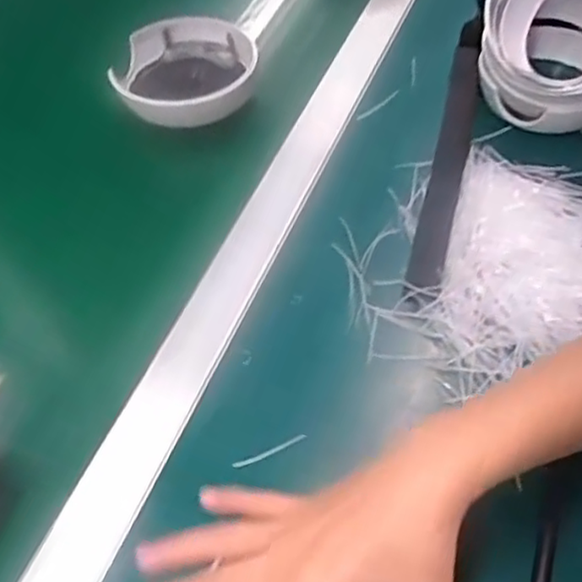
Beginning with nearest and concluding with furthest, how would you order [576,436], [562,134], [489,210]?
[576,436] < [489,210] < [562,134]

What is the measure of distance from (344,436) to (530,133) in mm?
291

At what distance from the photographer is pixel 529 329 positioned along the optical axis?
0.42m

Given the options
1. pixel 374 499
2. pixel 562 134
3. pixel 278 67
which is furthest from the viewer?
pixel 278 67

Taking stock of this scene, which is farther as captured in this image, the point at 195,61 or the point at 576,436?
the point at 195,61

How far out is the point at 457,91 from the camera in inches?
24.22

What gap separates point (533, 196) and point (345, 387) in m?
0.20

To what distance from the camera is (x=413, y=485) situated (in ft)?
0.92

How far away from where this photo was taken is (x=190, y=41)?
61.3cm

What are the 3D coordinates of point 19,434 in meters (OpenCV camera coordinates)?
(-0.448, 0.243, 1.168)

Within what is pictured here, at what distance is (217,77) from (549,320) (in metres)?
0.35

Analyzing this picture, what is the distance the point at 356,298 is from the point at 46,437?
2.918ft

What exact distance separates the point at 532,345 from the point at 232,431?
0.24 meters

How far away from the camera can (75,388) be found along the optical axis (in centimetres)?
117.3

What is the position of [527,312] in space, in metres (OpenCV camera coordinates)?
(0.156, 0.014, 0.429)

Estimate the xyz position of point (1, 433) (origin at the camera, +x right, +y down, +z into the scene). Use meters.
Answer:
(-0.475, 0.240, 1.162)

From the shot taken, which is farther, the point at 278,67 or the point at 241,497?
the point at 278,67

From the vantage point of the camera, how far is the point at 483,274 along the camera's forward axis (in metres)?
0.45

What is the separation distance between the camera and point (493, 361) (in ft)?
1.35

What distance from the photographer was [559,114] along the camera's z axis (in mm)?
529

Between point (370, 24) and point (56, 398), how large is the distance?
2.545 feet

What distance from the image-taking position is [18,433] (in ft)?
3.83

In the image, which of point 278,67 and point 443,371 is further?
point 278,67
